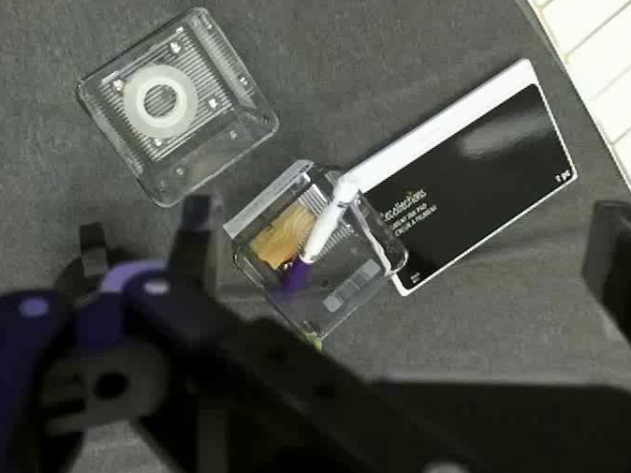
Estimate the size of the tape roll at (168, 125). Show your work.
Actual span ≈ 5.6 cm
Edges: (124, 101), (198, 101)
Span in the image = 198 − 124 = 74 px
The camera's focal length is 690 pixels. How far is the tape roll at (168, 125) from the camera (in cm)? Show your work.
Depth = focal length × actual span ÷ span in the image = 690 × 5.6 ÷ 74 = 52.2 cm
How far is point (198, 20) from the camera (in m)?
0.52
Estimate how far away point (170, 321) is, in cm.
10.5
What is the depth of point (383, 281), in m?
0.61
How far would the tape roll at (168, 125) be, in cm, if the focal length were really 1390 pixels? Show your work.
Depth = focal length × actual span ÷ span in the image = 1390 × 5.6 ÷ 74 = 105.2 cm
